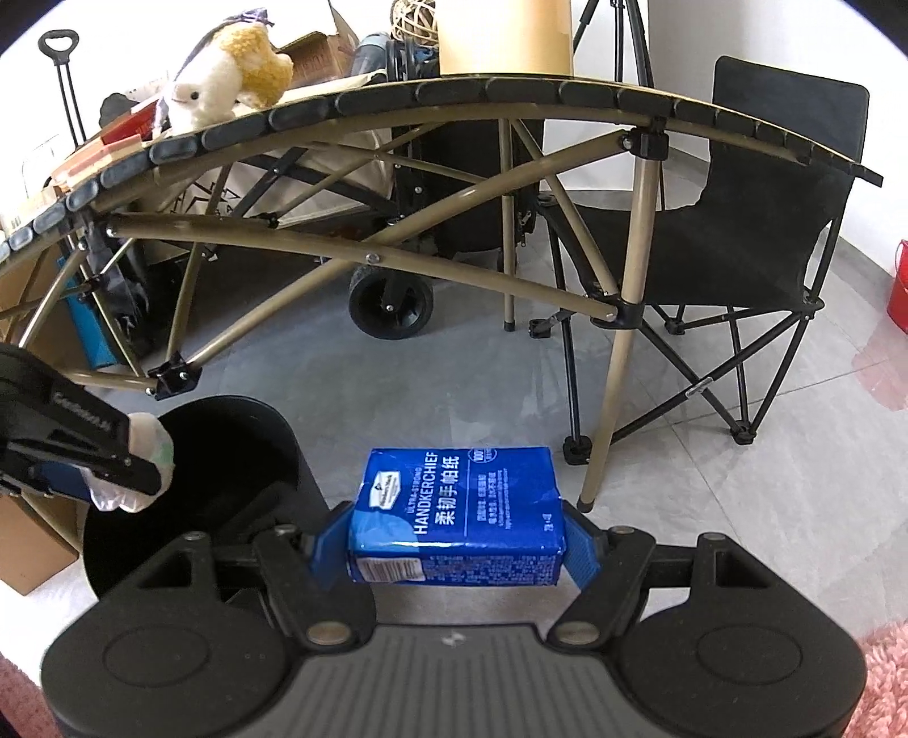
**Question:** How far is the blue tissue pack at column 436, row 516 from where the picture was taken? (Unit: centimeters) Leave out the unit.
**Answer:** 12.7

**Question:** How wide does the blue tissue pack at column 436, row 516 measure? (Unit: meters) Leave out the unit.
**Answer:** 0.066

